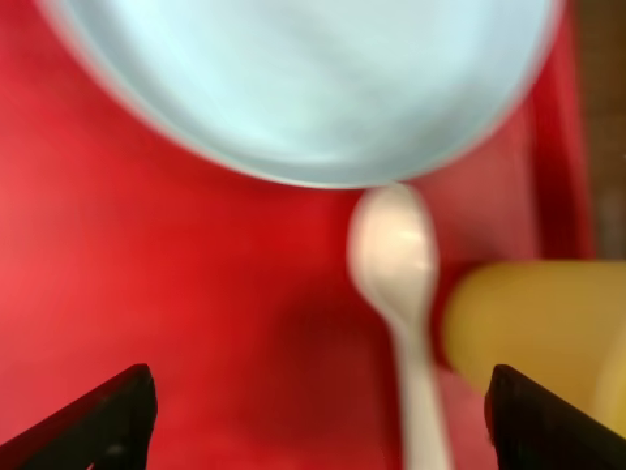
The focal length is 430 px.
From the camera, how far is the spot at (25, 268)? No need to be exact.
Roughly 14 cm.
the depth at the spot at (103, 182)? No need to be exact.
Roughly 14 cm.
How far is the spot at (394, 82) from the spot at (103, 182)? No need to be exact.
Roughly 11 cm.
If I'm looking through this camera, how far away is the spot at (44, 51)? No need to be exact.
Roughly 13 cm.
How far is the spot at (211, 230) from where the picture was taken? No need to be exact.
Roughly 15 cm.
What's the straight distance from the spot at (211, 230) over to the spot at (25, 268)? No need to be exact.
Roughly 6 cm.
